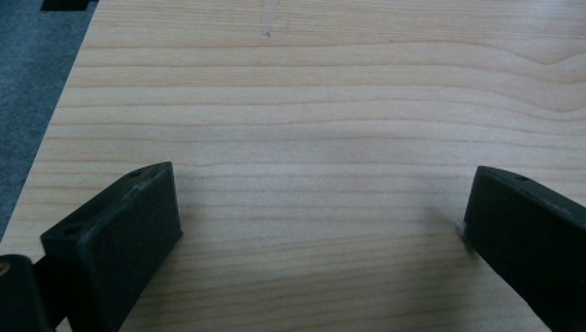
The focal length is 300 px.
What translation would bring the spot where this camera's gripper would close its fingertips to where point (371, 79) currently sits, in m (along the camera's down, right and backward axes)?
(-0.041, 0.021, -0.008)

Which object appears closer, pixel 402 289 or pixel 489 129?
pixel 402 289

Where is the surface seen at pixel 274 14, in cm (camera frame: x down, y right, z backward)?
(-6.9, -0.8, -13.6)

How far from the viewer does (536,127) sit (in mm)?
112

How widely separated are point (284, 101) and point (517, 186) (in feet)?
0.257

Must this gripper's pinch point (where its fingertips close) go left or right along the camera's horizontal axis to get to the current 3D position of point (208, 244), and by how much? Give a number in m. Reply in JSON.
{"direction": "left", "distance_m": 0.037}

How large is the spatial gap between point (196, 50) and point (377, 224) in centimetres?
10.1

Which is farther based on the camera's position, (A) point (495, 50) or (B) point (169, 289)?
(A) point (495, 50)

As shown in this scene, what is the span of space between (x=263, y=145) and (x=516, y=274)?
0.081 m

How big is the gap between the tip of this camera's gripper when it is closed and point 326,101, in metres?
0.032

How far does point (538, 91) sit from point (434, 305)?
0.314 ft

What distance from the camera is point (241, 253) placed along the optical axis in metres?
0.093

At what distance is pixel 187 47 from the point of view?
0.418 ft

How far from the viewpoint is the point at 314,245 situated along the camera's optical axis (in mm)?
94

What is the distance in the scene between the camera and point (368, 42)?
129mm

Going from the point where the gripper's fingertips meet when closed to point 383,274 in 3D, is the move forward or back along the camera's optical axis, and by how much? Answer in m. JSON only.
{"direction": "back", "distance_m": 0.022}

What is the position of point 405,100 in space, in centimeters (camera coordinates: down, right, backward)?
(-2.5, 4.4, -11.7)

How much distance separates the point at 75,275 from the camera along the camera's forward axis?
55 millimetres

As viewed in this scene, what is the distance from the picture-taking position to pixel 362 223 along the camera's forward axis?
0.318 feet

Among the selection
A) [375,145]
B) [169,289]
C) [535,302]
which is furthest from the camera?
[375,145]

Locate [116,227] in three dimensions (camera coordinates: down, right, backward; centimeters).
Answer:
(1.3, -3.6, -6.1)

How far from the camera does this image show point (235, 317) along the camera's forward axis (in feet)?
0.281

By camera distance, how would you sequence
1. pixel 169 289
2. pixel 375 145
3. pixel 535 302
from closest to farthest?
pixel 535 302, pixel 169 289, pixel 375 145

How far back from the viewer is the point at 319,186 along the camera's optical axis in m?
0.102

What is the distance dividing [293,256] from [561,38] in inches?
5.91

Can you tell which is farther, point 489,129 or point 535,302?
point 489,129
